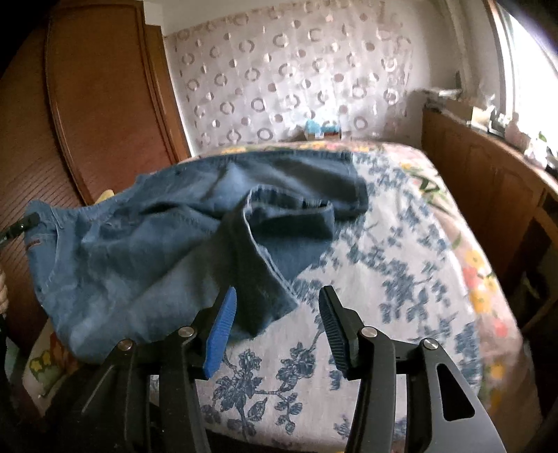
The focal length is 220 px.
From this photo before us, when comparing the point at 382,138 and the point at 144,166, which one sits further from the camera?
the point at 382,138

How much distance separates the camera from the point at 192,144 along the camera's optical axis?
2239 millimetres

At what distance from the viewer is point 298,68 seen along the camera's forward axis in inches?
61.78

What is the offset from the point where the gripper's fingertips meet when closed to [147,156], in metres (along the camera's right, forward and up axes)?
(-0.774, 1.011, 0.574)

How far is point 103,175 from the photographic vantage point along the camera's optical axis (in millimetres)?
849

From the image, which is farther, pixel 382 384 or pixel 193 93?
pixel 193 93

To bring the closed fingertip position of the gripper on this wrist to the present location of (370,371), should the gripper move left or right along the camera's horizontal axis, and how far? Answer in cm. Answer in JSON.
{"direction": "right", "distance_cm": 2.9}

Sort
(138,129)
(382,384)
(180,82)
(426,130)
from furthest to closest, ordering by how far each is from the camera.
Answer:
1. (180,82)
2. (426,130)
3. (138,129)
4. (382,384)

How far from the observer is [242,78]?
1.708 m

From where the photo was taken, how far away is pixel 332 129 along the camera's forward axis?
1784mm

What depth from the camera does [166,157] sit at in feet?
4.292

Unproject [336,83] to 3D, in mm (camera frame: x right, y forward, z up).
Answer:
(555, 1592, 1449)

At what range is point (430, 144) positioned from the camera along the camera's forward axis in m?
1.465

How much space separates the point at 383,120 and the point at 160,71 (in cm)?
222.7

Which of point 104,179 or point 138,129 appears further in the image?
point 138,129

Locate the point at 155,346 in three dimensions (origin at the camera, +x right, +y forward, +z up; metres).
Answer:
(-0.045, 0.071, -0.039)

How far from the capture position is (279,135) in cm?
201.8

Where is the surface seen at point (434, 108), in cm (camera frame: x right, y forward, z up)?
(136.8, 128.7, 116.4)

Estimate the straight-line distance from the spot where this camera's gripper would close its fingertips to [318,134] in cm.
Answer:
195.6

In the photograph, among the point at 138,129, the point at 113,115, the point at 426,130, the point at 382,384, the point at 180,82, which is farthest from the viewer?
the point at 180,82

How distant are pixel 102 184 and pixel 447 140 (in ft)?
7.330

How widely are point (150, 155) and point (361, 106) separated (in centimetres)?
176.9

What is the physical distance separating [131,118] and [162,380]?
4.665 feet

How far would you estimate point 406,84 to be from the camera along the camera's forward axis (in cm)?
135.4

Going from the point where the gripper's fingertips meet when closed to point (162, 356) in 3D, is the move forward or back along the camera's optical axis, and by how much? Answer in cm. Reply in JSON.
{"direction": "back", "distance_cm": 6.3}

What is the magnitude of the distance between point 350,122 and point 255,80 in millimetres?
980

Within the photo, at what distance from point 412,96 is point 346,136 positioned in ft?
2.597
